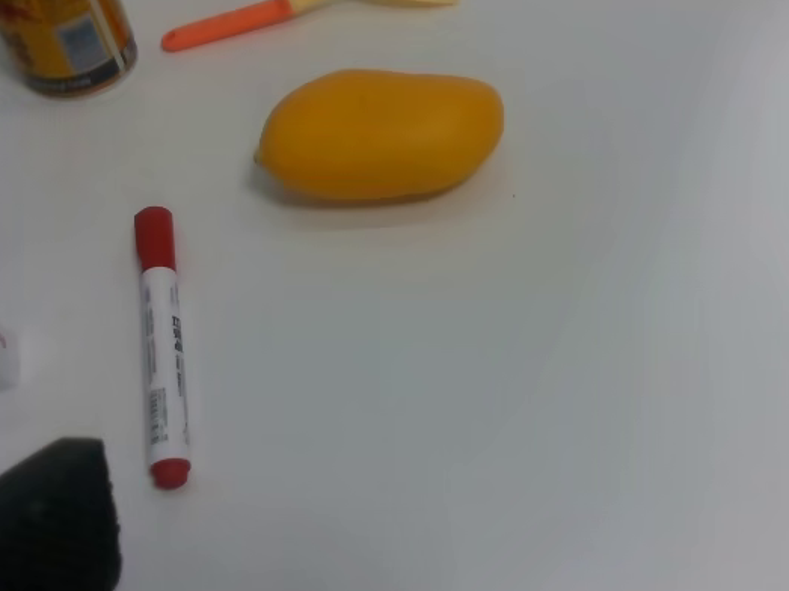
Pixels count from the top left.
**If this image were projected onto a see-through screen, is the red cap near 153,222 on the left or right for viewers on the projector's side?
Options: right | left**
left

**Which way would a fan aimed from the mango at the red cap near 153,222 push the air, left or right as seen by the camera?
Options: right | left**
left

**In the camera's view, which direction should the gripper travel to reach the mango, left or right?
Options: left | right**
left

